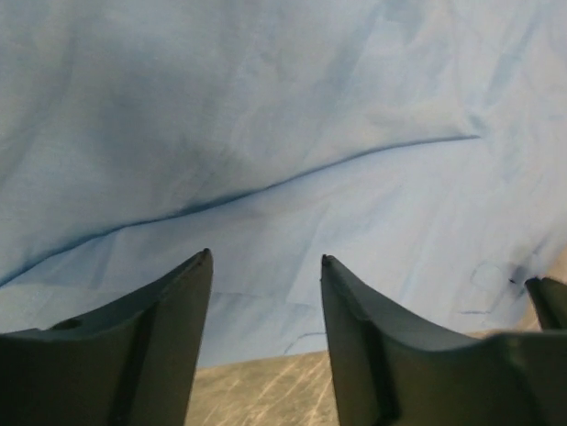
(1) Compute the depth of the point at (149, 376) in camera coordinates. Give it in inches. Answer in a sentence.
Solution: Looking through the camera, the point at (149, 376) is about 3.1 inches away.
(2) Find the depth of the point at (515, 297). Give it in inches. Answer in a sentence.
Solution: From the lens, the point at (515, 297) is about 20.0 inches away.
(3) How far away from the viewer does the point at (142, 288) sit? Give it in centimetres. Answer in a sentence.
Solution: From the viewpoint of this photo, the point at (142, 288) is 10.1 centimetres away.
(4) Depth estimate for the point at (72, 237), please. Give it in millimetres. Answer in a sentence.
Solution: The point at (72, 237) lies at roughly 161 millimetres from the camera.
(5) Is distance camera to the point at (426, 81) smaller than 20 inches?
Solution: Yes
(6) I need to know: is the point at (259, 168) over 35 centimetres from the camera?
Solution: No
